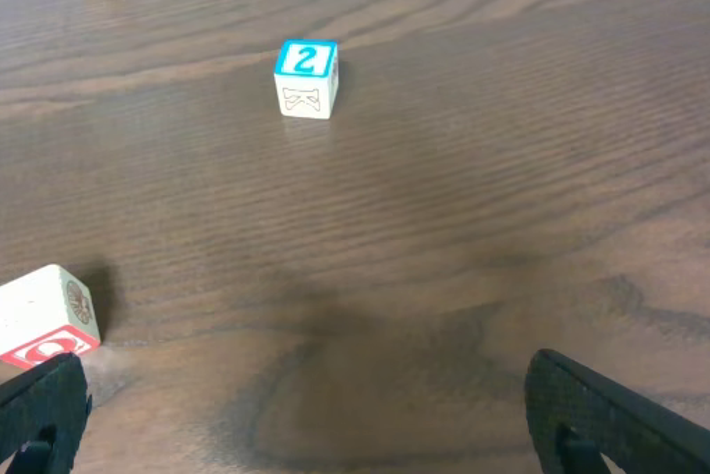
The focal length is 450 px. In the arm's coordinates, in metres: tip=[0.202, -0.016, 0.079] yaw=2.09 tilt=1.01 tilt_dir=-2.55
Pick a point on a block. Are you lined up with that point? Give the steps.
Block: pixel (45, 326)
Spot straight below the gripper: (327, 443)
Offset right in the picture ≈ -0.108 m
Offset up in the picture ≈ 0.039 m
Picture right, in the arm's axes = (cos(yaw), sin(yaw)) = (cos(2.09), sin(2.09)) = (-0.496, 0.868)
Picture up, in the arm's axes = (-sin(yaw), cos(yaw)) = (-0.868, -0.496)
Move = offset right · picture right + offset up · picture up = -0.108 · (-0.496, 0.868) + 0.039 · (-0.868, -0.496) = (0.020, -0.113) m
Target = tip + move = (0.202, -0.016) + (0.020, -0.113) = (0.222, -0.129) m
Distance to move = √(0.020² + (-0.113)²) = 0.115 m
Lined up (within 0.02 m)? 0.115 ≥ 0.02, so no
